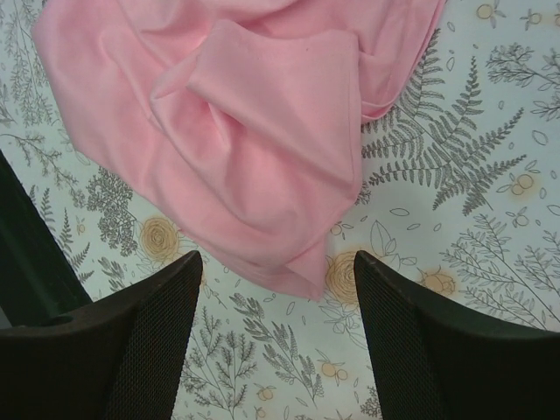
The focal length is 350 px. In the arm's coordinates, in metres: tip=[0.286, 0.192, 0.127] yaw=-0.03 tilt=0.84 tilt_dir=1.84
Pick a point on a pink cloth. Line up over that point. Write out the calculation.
Pink cloth: at (226, 107)
Where the gripper would land: (321, 231)
Offset right in the picture ≈ -0.046 m
Offset up in the picture ≈ 0.076 m
Picture right, in the arm's axes = (cos(yaw), sin(yaw)) = (cos(-0.03), sin(-0.03)) = (1.000, -0.030)
Picture up, in the arm's axes = (-sin(yaw), cos(yaw)) = (0.030, 1.000)
Move = offset right · picture right + offset up · picture up = -0.046 · (1.000, -0.030) + 0.076 · (0.030, 1.000) = (-0.044, 0.077) m
Goal = tip + move = (0.286, 0.192) + (-0.044, 0.077) = (0.242, 0.269) m
Distance to move = √((-0.044)² + 0.077²) = 0.089 m
Lined up already (within 0.02 m)? 0.089 ≥ 0.02, so no
